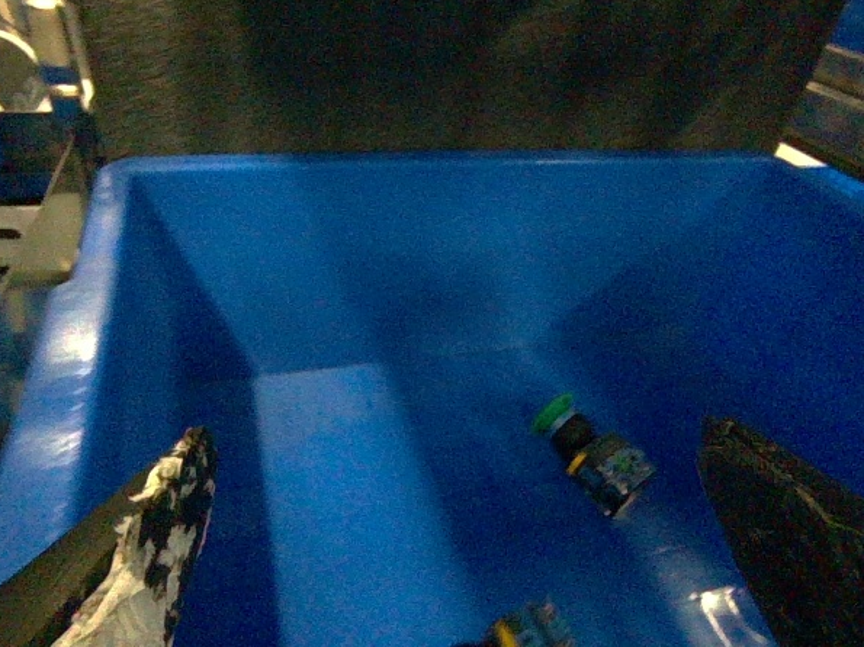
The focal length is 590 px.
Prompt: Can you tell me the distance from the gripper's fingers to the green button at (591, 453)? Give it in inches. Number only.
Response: 11.6

